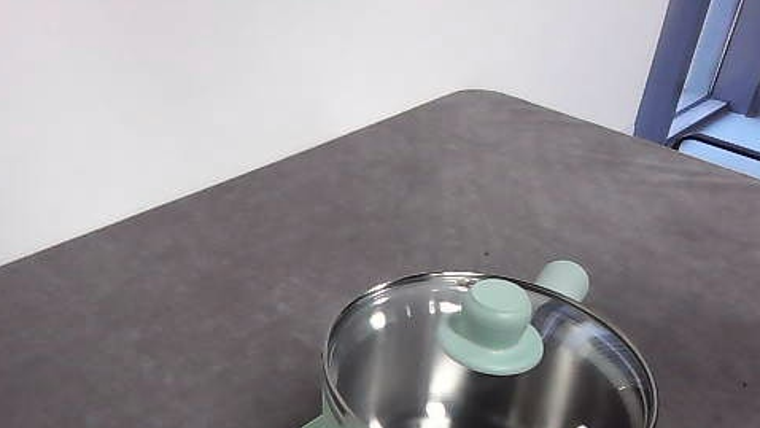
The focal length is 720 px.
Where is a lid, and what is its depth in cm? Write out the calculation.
Position in the image: (496, 379)
Edges: (326, 349), (654, 419)
Apparent size = √((654 - 326)² + (419 - 349)²) = 335 px
True size ≈ 15.6 cm
Depth = focal length × true size / apparent size = 720 × 15.6 / 335 = 33.5 cm
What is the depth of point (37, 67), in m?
0.613
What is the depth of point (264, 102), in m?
0.805
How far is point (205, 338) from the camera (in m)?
0.596
